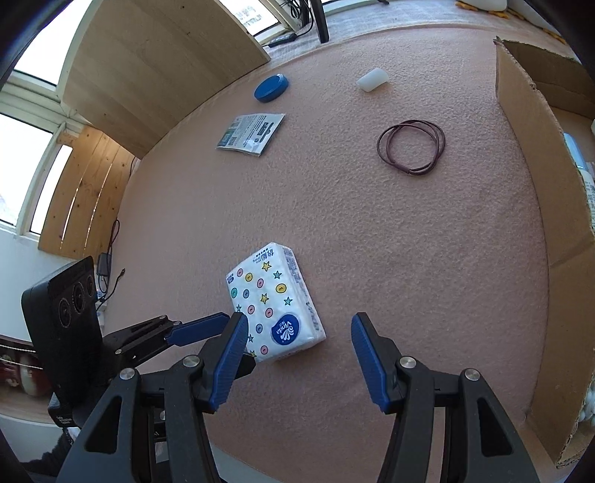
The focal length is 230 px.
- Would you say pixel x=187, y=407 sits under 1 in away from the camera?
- no
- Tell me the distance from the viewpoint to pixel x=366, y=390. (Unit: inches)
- roughly 5.1 in
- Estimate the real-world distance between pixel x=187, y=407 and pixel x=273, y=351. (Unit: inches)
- roughly 3.6 in
